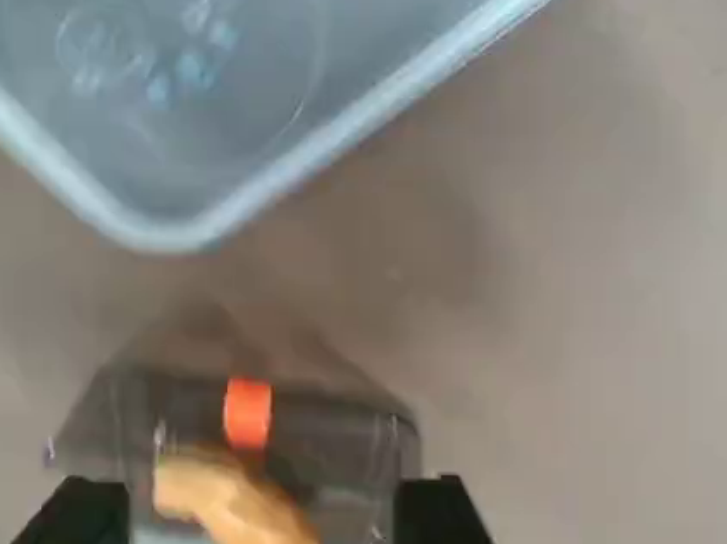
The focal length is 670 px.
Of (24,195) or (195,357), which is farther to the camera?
(195,357)

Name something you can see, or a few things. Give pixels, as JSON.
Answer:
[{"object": "clear plastic tray", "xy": [250, 35]}]

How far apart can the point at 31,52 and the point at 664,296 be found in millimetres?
207

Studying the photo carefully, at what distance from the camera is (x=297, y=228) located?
213 mm

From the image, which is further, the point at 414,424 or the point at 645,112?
the point at 414,424

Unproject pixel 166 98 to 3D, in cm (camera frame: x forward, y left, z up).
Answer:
(19.1, 5.8, 5.1)

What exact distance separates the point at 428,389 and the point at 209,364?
82mm

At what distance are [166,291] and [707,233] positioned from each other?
0.573 feet

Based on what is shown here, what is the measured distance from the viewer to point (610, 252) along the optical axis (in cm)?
21.3

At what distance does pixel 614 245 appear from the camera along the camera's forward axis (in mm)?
211

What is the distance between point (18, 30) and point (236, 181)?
0.075 metres

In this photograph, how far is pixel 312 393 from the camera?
25.3cm

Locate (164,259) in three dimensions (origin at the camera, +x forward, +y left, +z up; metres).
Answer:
(0.223, 0.068, 0.004)

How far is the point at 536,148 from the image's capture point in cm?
19.5

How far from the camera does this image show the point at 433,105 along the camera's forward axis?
0.190 m

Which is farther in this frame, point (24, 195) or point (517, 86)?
point (24, 195)

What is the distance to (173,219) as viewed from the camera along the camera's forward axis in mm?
213

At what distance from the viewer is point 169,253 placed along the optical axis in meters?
0.221
